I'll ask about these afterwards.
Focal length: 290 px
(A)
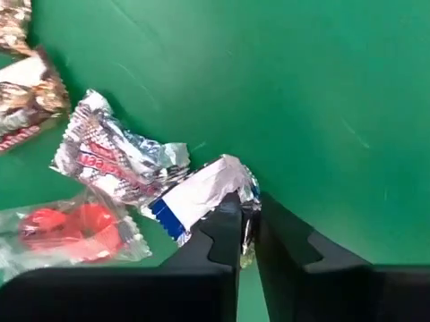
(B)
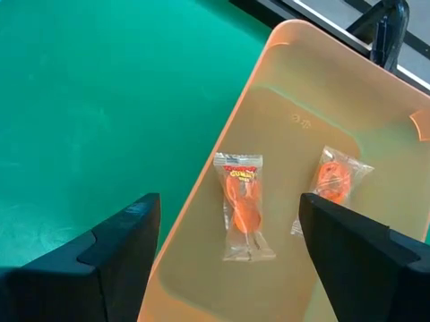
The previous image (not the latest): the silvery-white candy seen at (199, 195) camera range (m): 0.104
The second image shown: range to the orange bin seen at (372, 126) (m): 0.220
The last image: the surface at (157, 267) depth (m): 0.189
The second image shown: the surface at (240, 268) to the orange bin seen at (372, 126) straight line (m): 0.143
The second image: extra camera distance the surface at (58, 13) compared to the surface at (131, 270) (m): 0.133
